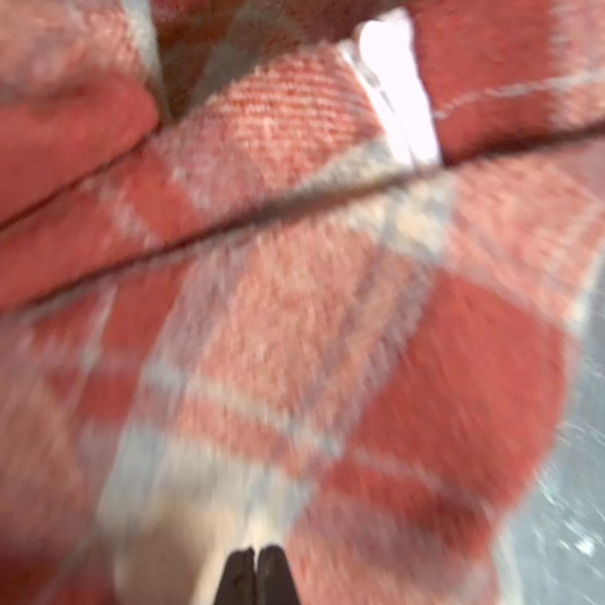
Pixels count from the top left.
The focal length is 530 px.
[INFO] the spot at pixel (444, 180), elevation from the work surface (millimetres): 57
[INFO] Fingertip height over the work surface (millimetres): 36
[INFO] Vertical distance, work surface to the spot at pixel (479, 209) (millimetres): 58
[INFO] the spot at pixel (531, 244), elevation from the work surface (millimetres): 57
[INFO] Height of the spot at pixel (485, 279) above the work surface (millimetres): 54
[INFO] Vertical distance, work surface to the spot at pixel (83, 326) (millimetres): 33
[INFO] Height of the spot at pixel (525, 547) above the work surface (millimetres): 0
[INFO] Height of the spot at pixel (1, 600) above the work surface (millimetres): 25
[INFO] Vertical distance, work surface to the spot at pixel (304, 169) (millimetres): 50
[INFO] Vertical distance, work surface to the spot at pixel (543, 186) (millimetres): 62
